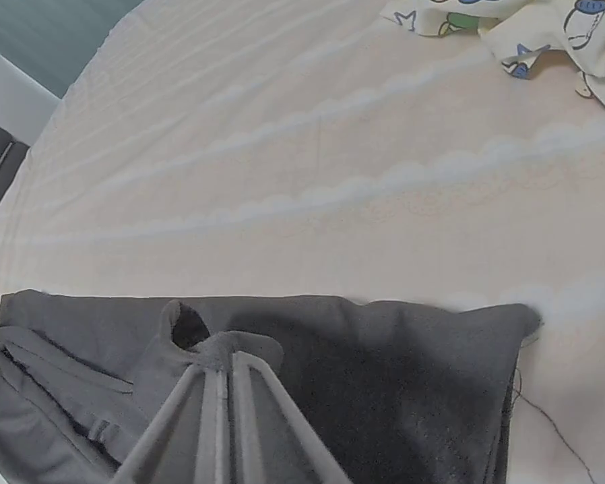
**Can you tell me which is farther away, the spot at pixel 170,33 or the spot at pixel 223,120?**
the spot at pixel 170,33

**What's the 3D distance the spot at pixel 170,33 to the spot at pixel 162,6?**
roughly 0.317m

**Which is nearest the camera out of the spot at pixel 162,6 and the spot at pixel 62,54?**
the spot at pixel 162,6

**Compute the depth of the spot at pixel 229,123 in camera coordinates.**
roughly 0.315m

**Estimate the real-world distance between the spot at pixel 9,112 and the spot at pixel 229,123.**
roughly 2.430m

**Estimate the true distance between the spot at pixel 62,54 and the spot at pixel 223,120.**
roughly 2.182m

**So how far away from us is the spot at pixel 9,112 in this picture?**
roughly 1.691m

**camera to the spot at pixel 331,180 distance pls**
roughly 0.225m

